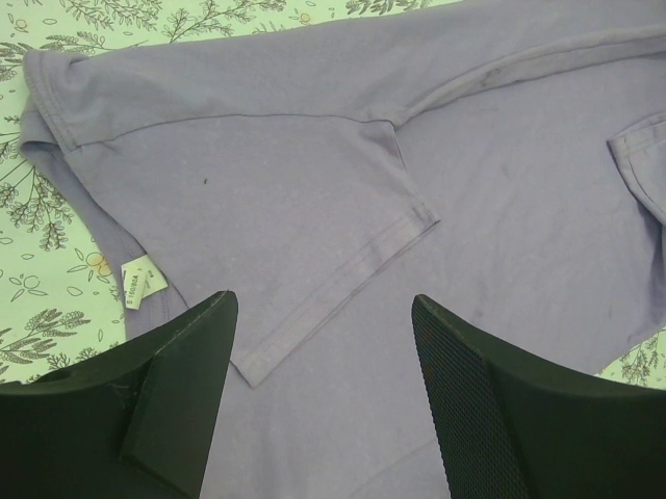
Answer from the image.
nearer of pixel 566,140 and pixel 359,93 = pixel 359,93
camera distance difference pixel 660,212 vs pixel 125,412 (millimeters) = 323
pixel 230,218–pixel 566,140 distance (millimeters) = 327
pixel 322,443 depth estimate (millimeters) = 281
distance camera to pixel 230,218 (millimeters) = 281
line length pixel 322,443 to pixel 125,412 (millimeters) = 238
